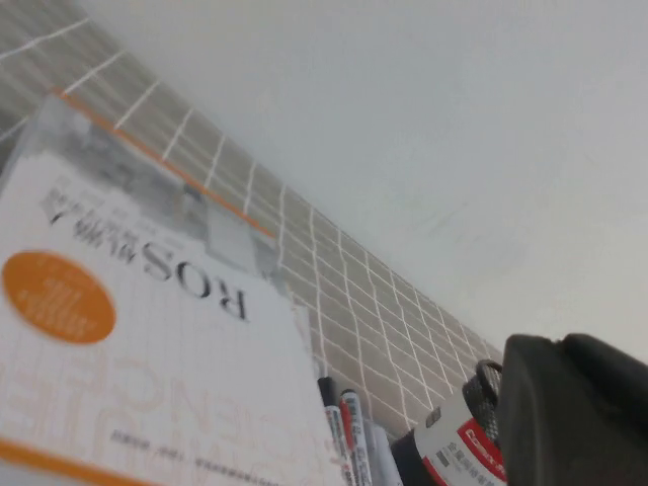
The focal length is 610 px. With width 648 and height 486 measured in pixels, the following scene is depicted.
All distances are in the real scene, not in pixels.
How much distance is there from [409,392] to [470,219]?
31.1 centimetres

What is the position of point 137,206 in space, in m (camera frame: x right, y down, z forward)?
(-0.106, -0.026, 0.360)

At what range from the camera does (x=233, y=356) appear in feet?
1.049

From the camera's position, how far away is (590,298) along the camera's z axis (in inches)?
34.44

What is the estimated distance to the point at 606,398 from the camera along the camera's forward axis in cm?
8.8

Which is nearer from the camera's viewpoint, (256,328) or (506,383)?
(506,383)

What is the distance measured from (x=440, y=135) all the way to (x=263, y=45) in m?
0.237

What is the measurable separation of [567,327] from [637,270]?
123mm

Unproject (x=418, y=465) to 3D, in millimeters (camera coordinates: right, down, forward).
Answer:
(72, 153, 441)

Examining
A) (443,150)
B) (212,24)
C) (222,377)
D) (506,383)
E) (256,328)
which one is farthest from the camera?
(443,150)

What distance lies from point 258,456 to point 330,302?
0.335m

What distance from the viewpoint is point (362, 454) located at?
1.366 ft

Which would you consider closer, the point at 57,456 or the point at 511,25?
the point at 57,456

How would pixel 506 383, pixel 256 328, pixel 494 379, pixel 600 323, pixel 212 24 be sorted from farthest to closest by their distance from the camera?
pixel 600 323, pixel 212 24, pixel 494 379, pixel 256 328, pixel 506 383

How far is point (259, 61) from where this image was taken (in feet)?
2.317

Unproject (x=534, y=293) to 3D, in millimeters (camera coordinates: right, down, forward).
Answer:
(305, 59, 869)

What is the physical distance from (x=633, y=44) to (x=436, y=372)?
43.3cm

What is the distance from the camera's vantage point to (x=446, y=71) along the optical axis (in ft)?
2.341

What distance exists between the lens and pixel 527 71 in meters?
0.715

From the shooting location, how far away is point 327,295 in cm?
61.6

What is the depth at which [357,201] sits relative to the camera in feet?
2.601

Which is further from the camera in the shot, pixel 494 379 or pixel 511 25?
pixel 511 25

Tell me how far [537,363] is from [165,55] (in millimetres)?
685
